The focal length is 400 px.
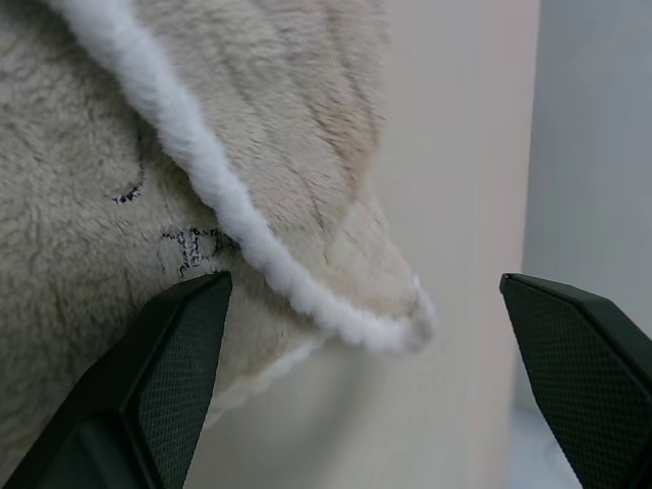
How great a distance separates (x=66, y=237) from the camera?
70 mm

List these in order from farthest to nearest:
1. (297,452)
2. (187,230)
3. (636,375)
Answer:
1. (297,452)
2. (187,230)
3. (636,375)

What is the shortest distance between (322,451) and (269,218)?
0.290ft

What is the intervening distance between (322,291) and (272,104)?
0.053 metres

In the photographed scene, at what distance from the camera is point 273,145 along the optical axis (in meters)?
0.092

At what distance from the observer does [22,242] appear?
6.5cm

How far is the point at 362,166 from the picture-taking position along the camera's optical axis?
12.1cm

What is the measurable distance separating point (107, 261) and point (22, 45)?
36mm

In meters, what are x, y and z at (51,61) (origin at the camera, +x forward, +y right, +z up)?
(0.064, -0.044, 0.030)

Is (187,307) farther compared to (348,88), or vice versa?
(348,88)

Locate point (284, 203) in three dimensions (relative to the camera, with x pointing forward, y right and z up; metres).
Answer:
(0.097, -0.009, 0.010)

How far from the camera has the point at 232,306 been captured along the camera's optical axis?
0.096 m

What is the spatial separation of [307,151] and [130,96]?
0.143 feet

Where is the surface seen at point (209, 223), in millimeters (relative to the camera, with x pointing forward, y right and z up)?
(87, -24, 4)

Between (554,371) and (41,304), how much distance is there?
0.316ft

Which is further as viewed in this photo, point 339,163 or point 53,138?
point 339,163

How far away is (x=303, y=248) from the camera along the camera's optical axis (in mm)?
105

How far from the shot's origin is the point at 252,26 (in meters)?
0.082

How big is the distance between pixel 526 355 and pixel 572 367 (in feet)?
0.061

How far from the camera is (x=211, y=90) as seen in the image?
7.8 centimetres

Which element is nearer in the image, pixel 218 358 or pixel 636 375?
pixel 636 375

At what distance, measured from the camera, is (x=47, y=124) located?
6.6cm

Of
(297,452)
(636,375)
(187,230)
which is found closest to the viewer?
(636,375)
